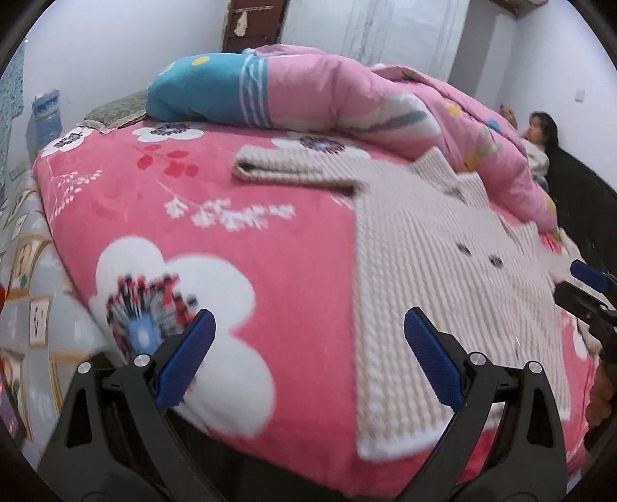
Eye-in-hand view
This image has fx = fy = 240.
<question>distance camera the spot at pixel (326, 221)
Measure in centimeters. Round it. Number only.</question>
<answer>33</answer>
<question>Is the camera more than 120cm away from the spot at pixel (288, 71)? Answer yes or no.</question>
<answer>No.</answer>
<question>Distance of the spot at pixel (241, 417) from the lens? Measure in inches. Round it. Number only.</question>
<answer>6</answer>
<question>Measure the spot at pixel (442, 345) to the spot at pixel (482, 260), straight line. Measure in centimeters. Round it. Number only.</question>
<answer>34</answer>
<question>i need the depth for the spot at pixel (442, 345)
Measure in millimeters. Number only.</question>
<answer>74</answer>
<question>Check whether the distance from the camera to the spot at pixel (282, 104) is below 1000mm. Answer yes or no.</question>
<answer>Yes.</answer>
